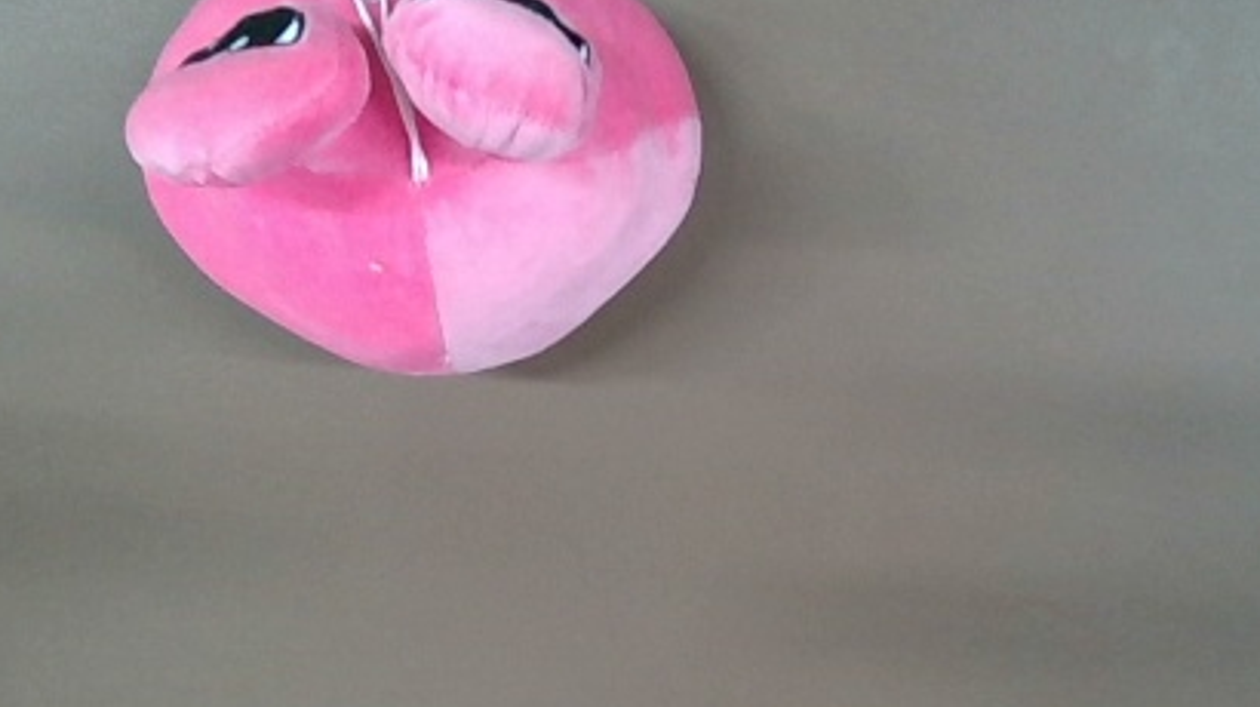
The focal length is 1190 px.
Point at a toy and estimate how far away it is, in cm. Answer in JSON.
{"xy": [419, 139], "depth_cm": 32.3}
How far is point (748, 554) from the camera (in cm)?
52.2
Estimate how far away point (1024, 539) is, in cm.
51.9
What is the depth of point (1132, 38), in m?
0.463
